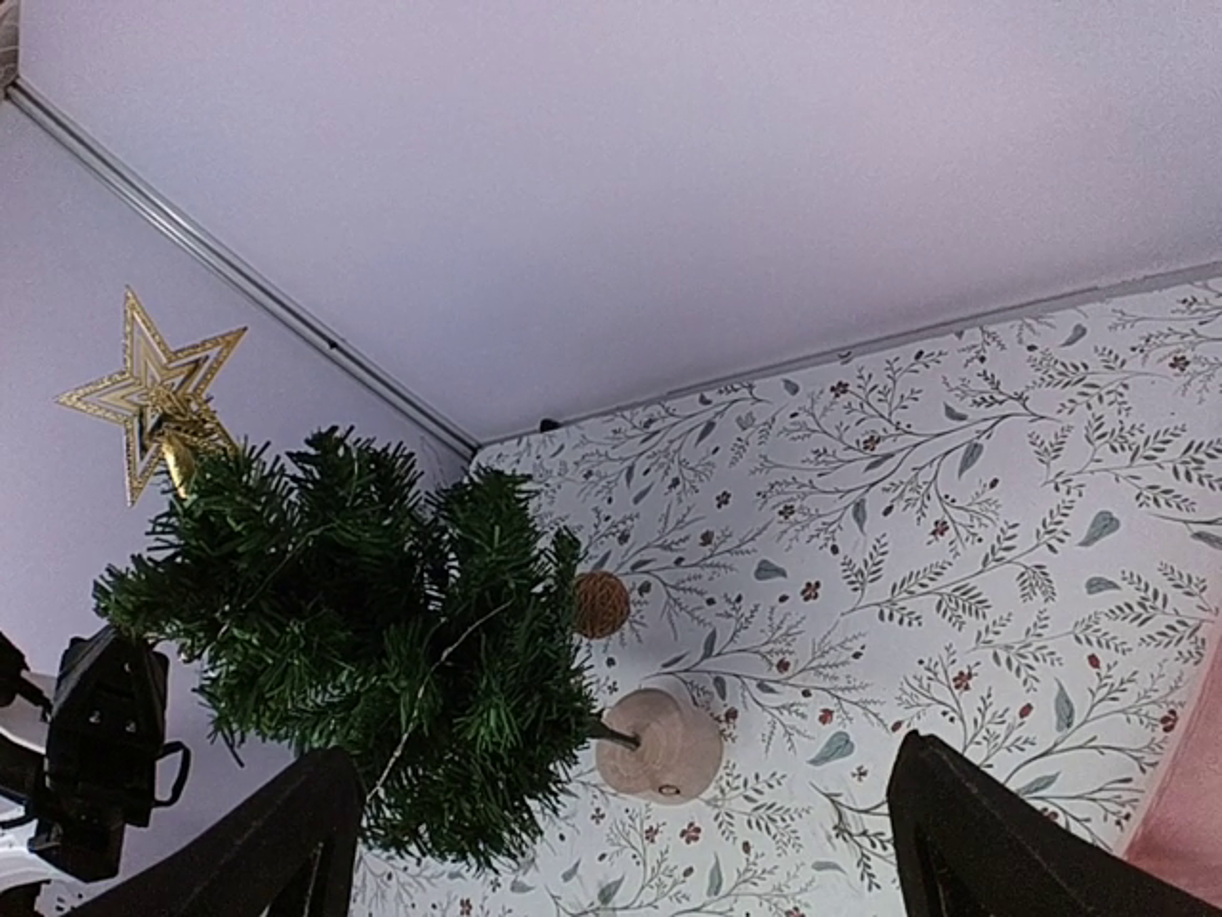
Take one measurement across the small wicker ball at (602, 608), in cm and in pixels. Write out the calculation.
True size ≈ 5.2 cm
Opposite edges: (602, 572), (602, 637)
Size in the image = 637 - 572 = 65 px
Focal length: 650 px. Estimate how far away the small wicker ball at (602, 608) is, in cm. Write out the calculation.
Distance from the camera = focal length × true size / size in the image = 650 × 5.2 / 65 = 52.0 cm
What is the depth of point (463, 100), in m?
0.492
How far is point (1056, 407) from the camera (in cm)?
39.7
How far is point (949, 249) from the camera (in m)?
0.464
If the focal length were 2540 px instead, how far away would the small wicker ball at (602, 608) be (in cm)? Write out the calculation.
Distance from the camera = focal length × true size / size in the image = 2540 × 5.2 / 65 = 203.2 cm
